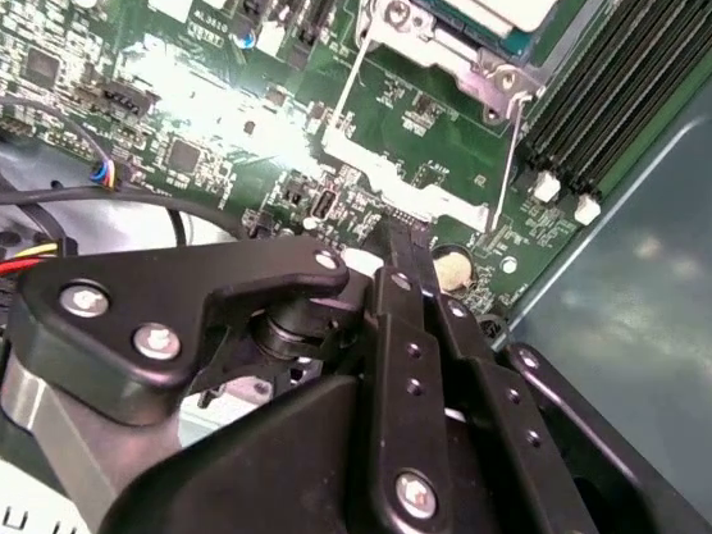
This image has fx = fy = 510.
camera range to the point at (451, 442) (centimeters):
8.8
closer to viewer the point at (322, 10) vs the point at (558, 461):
point at (558, 461)
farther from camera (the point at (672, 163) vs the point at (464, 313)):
point at (672, 163)
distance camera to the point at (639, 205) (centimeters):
19.8
